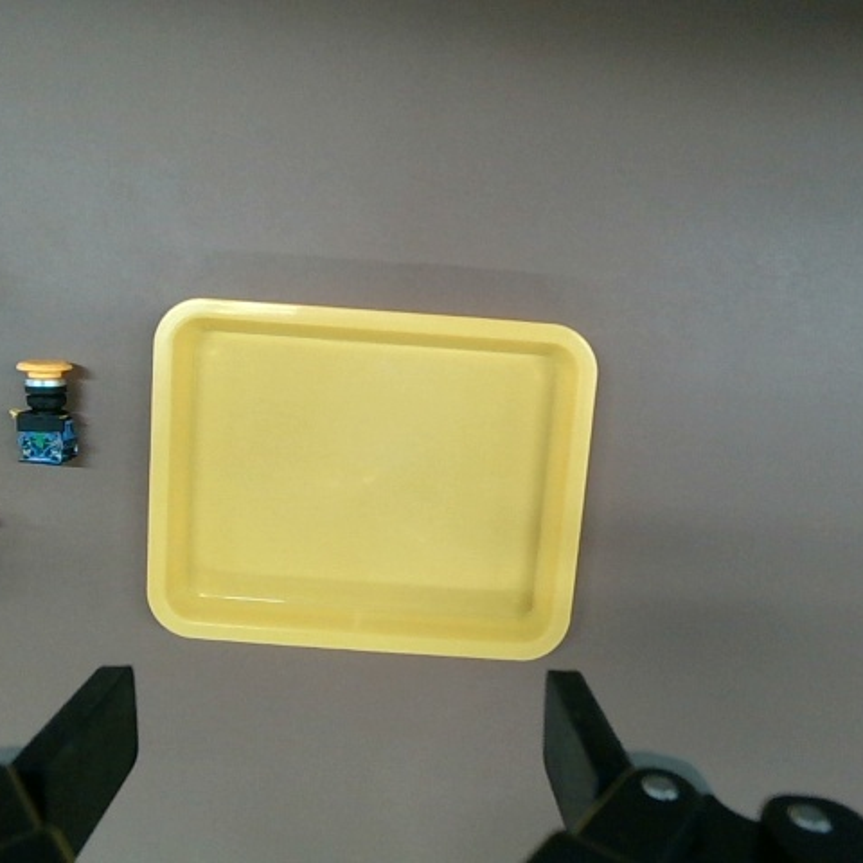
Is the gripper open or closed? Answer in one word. Open
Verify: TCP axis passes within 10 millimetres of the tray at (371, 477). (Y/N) N
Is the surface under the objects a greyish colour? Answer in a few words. Yes, it is greyish.
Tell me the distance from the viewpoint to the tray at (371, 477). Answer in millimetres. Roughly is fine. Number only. 560
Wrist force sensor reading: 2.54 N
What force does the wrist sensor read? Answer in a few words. 2.54 N
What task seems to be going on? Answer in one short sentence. The robot may be about to pick up the small object and put it in the tray.
